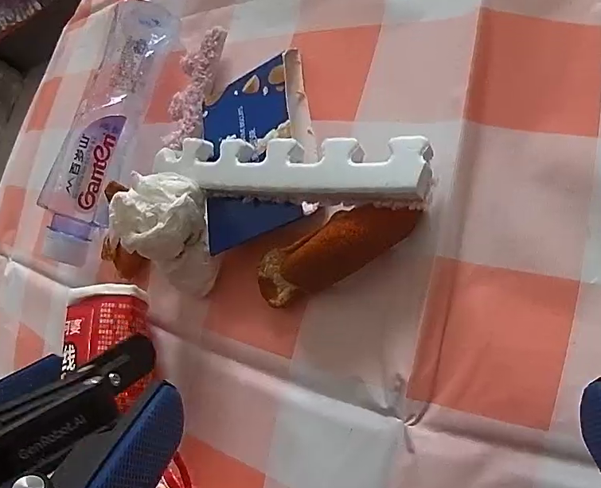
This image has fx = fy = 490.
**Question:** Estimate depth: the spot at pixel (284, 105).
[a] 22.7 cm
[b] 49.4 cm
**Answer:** a

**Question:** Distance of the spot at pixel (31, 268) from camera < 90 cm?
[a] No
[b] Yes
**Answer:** b

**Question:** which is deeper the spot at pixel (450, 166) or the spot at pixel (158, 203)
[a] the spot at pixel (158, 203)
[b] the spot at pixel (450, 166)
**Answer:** a

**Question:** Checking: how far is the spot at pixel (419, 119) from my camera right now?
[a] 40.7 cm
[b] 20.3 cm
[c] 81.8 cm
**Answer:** b

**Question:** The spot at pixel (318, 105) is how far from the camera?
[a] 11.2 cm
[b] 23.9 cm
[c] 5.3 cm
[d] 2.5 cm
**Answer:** b

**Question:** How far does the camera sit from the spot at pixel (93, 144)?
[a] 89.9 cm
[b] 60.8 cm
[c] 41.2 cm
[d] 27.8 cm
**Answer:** d

